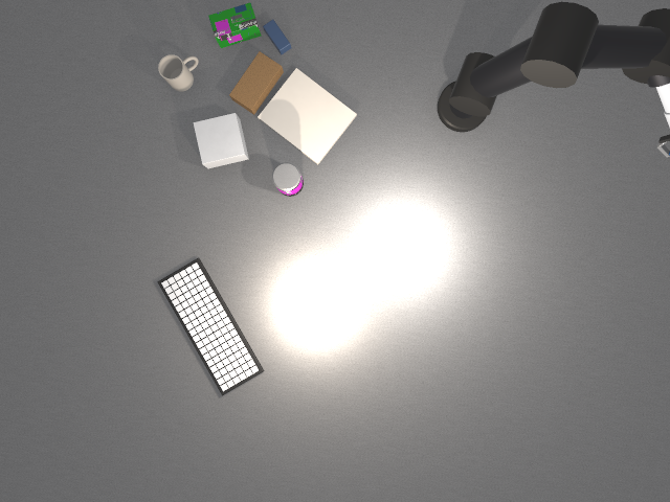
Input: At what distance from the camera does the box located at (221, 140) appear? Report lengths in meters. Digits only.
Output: 1.43
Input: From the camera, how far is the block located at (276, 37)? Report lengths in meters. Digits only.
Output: 1.47
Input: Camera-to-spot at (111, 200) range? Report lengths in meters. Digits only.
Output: 1.49
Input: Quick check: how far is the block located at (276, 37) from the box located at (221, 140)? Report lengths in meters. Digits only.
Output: 0.33
